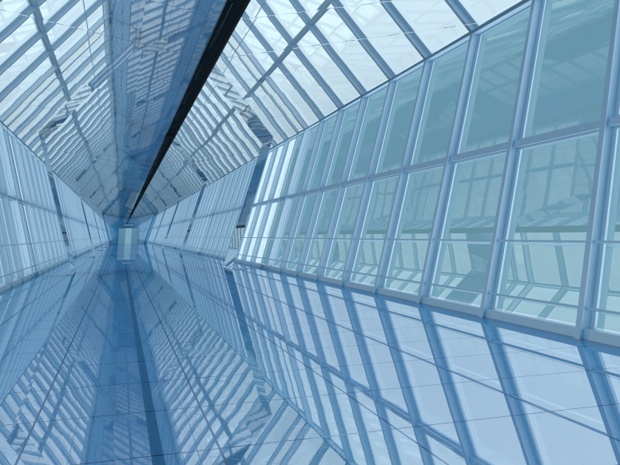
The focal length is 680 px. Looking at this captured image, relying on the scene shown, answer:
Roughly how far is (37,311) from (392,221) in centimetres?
620

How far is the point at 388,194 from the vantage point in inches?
1293

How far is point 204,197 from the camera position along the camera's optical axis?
137ft

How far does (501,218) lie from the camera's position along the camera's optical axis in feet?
30.7

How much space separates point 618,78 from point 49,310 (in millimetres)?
9087

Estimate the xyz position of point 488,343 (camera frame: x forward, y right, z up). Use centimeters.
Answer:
(724, 178, -105)

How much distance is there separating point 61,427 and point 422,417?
2168mm

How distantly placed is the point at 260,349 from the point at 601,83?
42257 mm

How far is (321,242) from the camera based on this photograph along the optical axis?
109 feet

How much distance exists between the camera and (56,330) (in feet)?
30.0

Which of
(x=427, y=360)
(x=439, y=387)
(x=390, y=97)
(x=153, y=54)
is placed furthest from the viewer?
(x=390, y=97)

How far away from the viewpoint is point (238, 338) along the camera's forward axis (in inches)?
316

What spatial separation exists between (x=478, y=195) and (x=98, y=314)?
2800 cm

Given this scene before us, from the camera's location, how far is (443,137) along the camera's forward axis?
35.7 metres

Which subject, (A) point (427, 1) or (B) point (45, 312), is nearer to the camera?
(A) point (427, 1)

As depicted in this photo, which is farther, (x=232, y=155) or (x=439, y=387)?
(x=232, y=155)

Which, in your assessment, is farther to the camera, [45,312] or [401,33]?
[45,312]

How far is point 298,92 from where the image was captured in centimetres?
1446

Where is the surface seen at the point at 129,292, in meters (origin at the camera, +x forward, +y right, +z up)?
(14.84, -3.66, -1.11)

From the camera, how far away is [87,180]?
130 ft

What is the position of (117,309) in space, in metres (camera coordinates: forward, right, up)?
(11.43, -2.99, -1.11)

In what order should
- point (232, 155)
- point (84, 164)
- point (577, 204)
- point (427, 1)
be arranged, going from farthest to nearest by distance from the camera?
point (577, 204) > point (84, 164) > point (232, 155) > point (427, 1)

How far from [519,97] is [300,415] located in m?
6.35
